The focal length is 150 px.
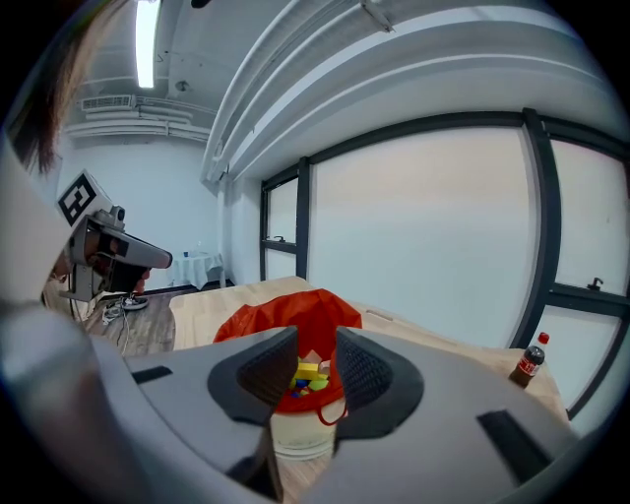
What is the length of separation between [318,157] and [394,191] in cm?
75.0

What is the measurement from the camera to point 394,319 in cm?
53.4

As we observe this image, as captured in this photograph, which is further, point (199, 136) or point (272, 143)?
point (199, 136)

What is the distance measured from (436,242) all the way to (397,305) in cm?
45.0

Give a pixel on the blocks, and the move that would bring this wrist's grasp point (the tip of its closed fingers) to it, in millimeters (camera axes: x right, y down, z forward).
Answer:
(308, 374), offset (-6, 147, 101)

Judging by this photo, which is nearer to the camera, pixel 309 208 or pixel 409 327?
pixel 409 327

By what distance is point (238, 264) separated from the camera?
2.170m

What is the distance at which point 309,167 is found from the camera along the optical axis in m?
1.298

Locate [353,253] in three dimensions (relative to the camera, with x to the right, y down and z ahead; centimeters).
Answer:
(27.5, -0.5, 107.6)

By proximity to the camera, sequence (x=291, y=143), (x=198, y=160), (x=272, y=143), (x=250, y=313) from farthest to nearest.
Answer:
(x=198, y=160) → (x=272, y=143) → (x=291, y=143) → (x=250, y=313)

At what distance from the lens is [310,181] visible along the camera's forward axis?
4.367 feet

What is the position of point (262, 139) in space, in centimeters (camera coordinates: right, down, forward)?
(-53.6, -113.7, 120.9)

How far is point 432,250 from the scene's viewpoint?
69.4cm

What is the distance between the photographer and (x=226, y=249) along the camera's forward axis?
246.4 centimetres

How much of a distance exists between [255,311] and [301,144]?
1.288m

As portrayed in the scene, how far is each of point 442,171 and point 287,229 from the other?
147.1 centimetres

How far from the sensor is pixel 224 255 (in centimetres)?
245.3

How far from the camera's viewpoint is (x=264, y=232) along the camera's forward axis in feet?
6.715
